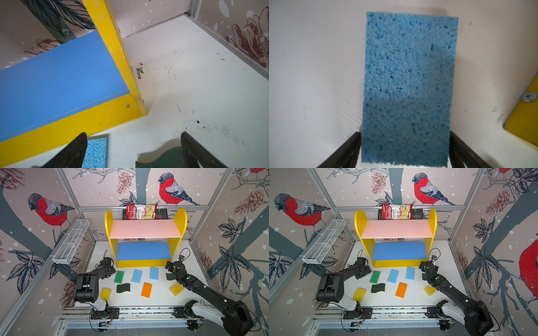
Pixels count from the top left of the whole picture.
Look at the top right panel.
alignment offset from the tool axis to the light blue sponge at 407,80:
right 5 millimetres; up 54 millimetres
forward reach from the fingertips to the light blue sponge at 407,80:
8 millimetres
